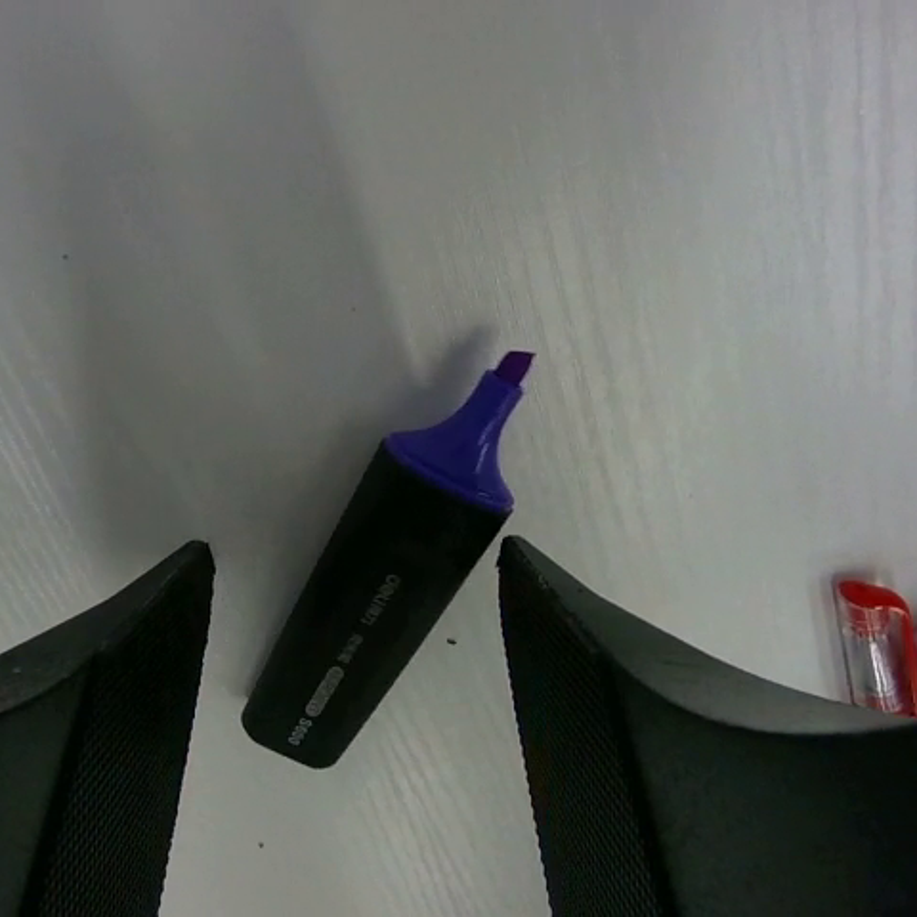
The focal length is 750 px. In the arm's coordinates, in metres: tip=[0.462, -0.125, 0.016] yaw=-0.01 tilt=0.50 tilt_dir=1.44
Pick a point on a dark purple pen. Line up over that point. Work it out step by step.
Dark purple pen: at (430, 505)
Where the gripper would land: (350, 555)
Offset right in the image ≈ 0.015 m
Offset up in the image ≈ 0.014 m
Image right, in the arm's axes = (cos(yaw), sin(yaw)) = (cos(-0.01), sin(-0.01)) = (1.000, -0.010)
Image up, in the arm's axes = (-sin(yaw), cos(yaw)) = (0.010, 1.000)
Move = offset right * image right + offset up * image up = 0.015 * (1.000, -0.010) + 0.014 * (0.010, 1.000) = (0.015, 0.014) m
Goal = tip + move = (0.462, -0.125) + (0.015, 0.014) = (0.477, -0.111) m
Distance to move = sqrt(0.015^2 + 0.014^2) = 0.021 m
Lined up before moving (within 0.02 m)? 0.021 >= 0.02, so no
